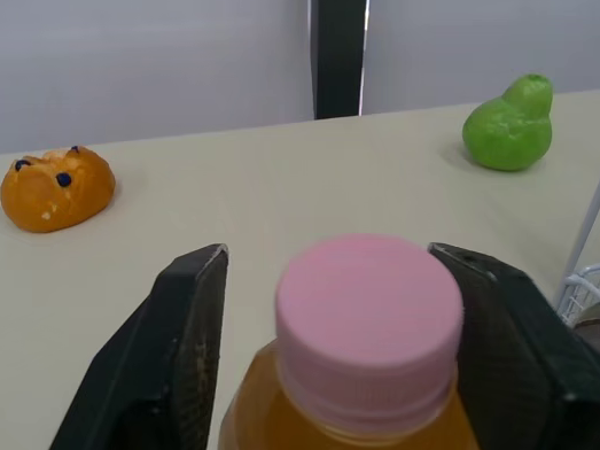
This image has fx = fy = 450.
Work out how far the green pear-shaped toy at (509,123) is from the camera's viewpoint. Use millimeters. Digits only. 394
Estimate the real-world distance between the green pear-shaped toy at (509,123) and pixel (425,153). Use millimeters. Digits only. 86
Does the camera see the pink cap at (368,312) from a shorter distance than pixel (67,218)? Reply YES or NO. YES
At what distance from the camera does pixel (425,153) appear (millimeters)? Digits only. 456
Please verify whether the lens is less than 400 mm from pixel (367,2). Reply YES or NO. NO
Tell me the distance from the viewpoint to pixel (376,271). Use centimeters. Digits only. 7.2
